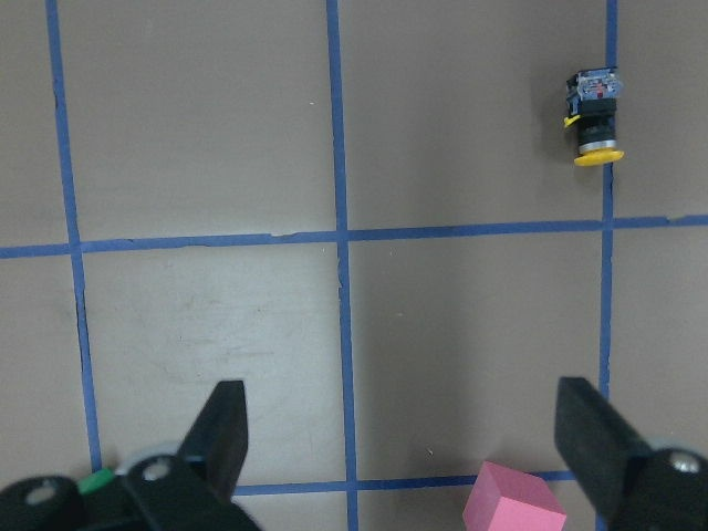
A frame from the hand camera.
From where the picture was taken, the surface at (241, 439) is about 5 inches away.
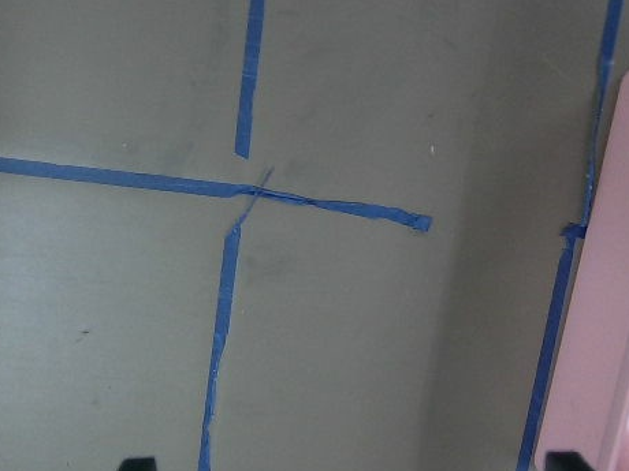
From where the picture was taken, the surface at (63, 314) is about 17 inches away.
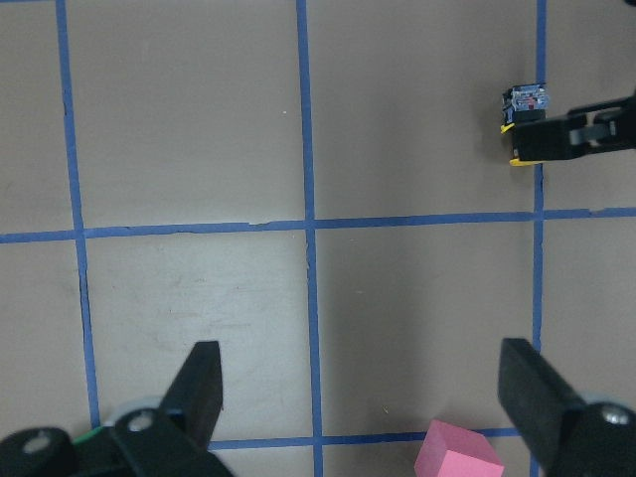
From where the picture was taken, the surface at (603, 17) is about 18 inches away.
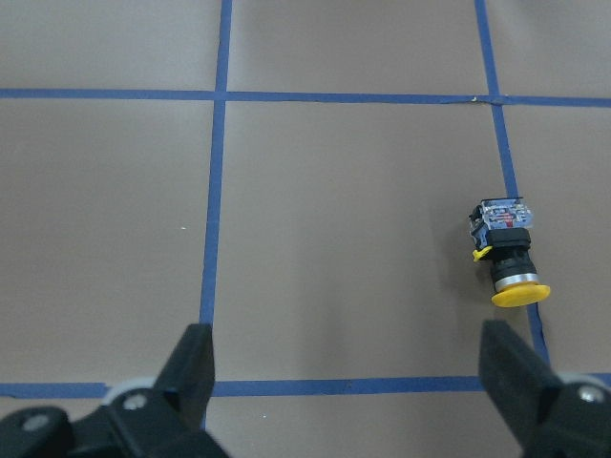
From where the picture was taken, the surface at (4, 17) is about 16 inches away.
